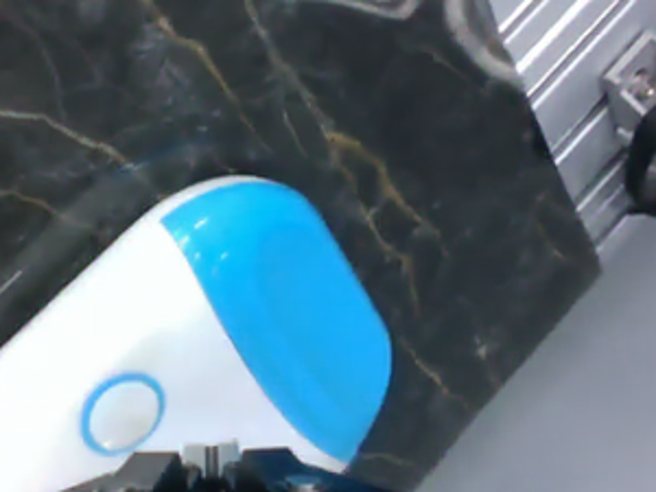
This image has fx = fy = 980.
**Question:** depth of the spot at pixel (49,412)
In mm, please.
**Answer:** 277 millimeters

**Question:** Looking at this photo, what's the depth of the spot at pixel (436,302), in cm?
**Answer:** 42.8 centimeters

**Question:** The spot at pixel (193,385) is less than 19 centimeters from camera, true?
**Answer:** nope

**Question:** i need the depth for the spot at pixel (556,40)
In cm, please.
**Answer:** 39.0 centimeters

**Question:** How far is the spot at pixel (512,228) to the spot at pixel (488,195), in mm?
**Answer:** 30 millimeters

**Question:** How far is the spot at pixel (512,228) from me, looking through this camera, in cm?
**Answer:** 43.7 centimeters

